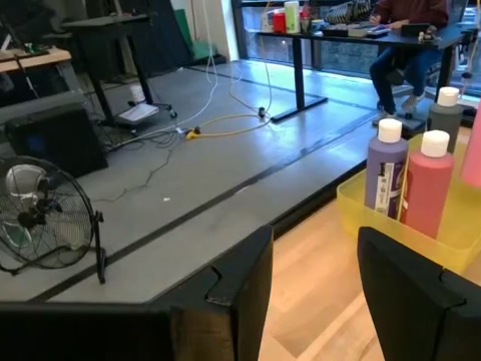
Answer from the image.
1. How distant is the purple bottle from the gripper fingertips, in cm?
31.8 centimeters
